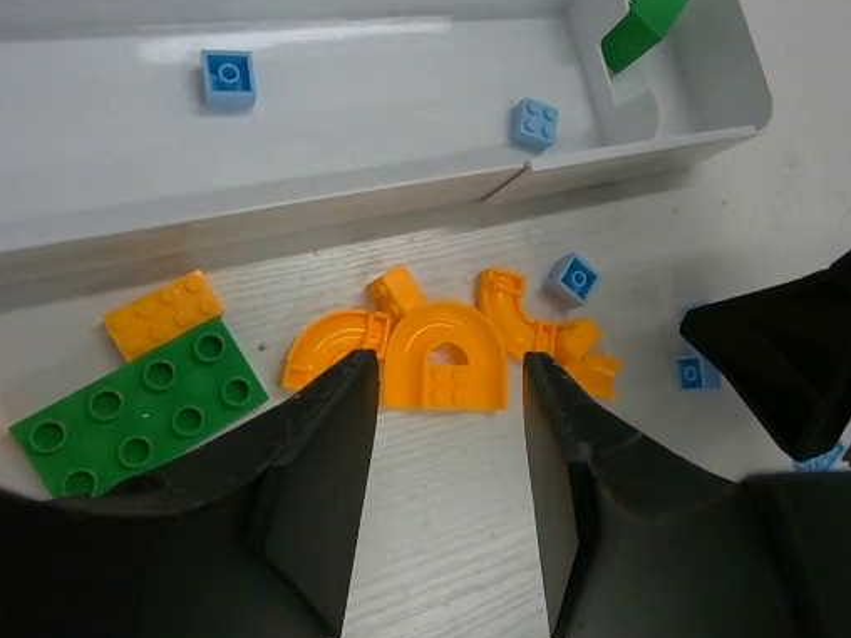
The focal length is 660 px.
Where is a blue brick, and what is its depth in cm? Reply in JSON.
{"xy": [697, 372], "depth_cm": 28.8}
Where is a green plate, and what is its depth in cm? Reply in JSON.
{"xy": [141, 406], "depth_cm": 19.2}
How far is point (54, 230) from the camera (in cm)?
19.7
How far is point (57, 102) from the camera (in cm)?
20.3
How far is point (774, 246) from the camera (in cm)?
33.5
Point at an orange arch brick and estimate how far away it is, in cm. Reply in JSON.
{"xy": [443, 339], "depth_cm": 23.8}
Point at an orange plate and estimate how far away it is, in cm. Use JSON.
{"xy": [163, 312], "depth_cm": 20.0}
